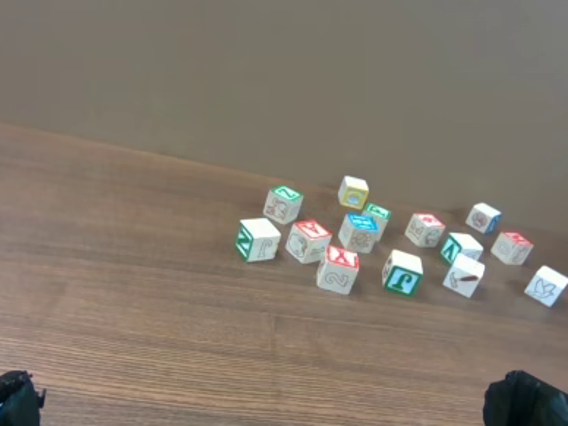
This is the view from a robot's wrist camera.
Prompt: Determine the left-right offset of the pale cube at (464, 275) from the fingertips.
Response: 0.196 metres right.

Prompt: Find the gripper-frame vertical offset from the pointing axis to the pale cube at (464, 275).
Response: 0.183 metres down.

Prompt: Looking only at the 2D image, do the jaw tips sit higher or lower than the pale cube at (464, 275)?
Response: Lower.

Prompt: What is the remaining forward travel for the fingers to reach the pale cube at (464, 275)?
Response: 0.340 metres.

